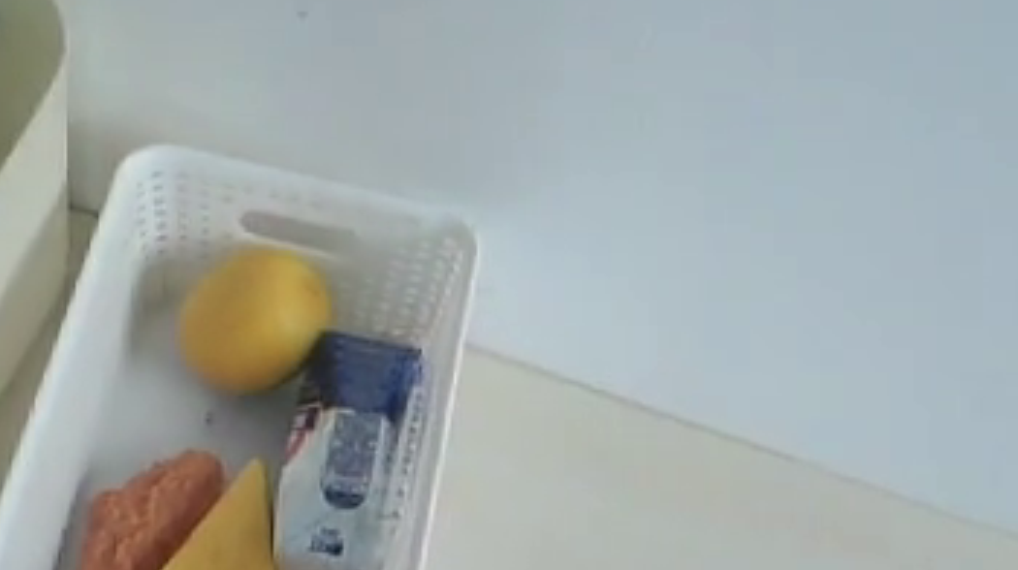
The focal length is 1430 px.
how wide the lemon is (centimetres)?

6.4 cm

